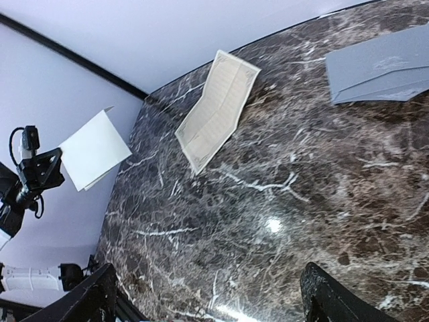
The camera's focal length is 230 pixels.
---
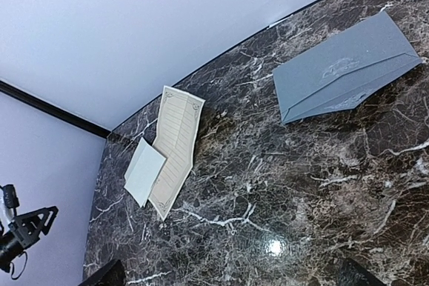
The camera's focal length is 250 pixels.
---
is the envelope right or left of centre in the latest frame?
right

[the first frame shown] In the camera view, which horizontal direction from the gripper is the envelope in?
right

